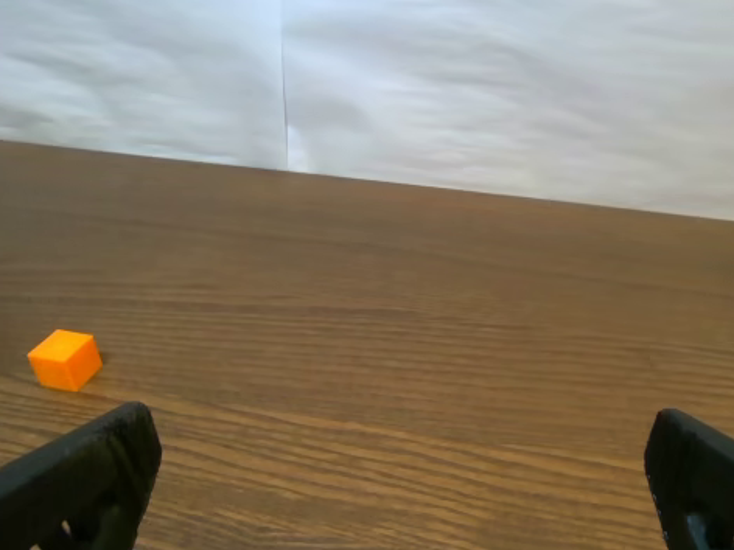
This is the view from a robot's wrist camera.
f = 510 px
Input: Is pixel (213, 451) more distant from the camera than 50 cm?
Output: no
